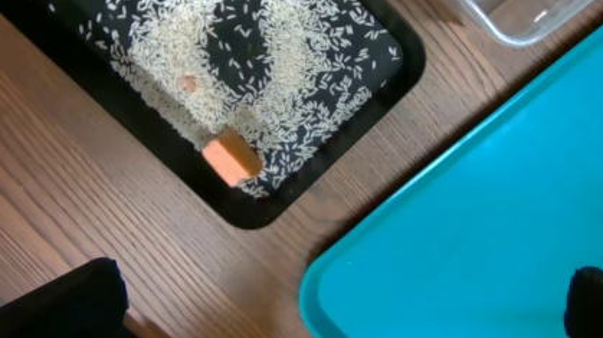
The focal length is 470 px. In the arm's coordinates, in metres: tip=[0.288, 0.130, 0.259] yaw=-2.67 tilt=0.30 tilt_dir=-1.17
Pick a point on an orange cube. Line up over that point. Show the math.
Orange cube: at (232, 158)
Spot straight below the gripper: (338, 110)
Error right in the image: about -0.072 m
Error up in the image: about -0.029 m
Image right, in the arm's axes = (cos(yaw), sin(yaw)) = (cos(-2.67), sin(-2.67)) = (-0.891, -0.454)
Image up, in the arm's axes = (-sin(yaw), cos(yaw)) = (0.454, -0.891)
Move = error right * image right + error up * image up = -0.072 * (-0.891, -0.454) + (-0.029) * (0.454, -0.891) = (0.051, 0.059) m
Target = tip + move = (0.288, 0.130) + (0.051, 0.059) = (0.339, 0.189) m
Distance to move = sqrt(0.051^2 + 0.059^2) = 0.078 m
Lined up before moving (within 0.02 m)? 0.078 >= 0.02, so no
